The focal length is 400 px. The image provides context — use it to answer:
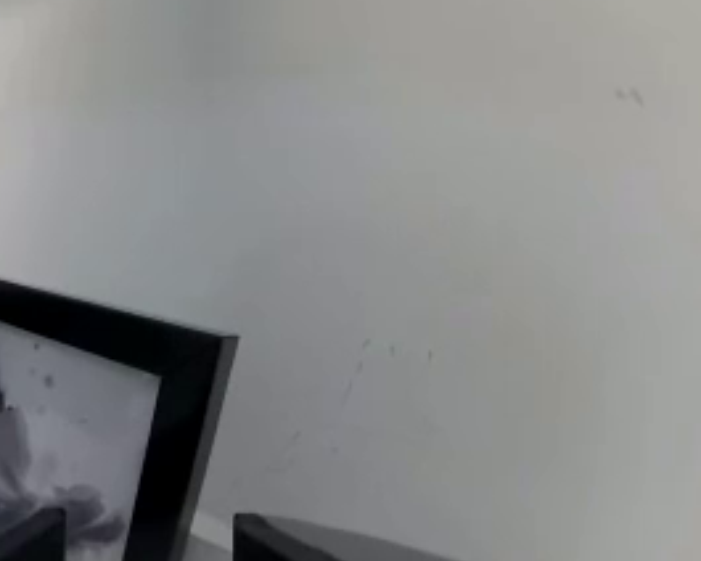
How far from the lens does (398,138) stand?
17.5cm

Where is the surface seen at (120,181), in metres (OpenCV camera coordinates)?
(-0.118, -0.058, 0.190)

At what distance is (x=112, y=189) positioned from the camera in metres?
0.19

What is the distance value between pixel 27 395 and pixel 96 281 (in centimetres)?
10.0

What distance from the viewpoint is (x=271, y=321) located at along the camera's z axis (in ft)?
0.57

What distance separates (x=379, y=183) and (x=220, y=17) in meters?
0.12

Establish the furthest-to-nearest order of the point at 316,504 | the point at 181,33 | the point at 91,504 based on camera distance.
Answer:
the point at 181,33, the point at 316,504, the point at 91,504

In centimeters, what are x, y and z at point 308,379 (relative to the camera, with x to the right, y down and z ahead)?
(-1.6, 4.1, 16.8)

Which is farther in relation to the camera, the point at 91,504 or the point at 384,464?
the point at 384,464

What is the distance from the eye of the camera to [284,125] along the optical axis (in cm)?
18.1

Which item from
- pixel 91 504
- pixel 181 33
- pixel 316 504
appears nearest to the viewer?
pixel 91 504

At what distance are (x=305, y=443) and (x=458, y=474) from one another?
0.06 m

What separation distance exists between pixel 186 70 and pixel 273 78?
0.167ft

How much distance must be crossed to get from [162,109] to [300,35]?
79 mm

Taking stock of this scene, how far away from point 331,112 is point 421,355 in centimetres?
10.8

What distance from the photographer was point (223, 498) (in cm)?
16.4

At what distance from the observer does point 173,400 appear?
100mm

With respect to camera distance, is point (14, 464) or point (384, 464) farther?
point (384, 464)

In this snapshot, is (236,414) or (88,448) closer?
(88,448)

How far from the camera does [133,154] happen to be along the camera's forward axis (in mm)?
190

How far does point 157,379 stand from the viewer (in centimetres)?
9.7

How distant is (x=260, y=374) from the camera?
170mm

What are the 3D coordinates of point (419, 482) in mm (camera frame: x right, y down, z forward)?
(32, 78, 159)
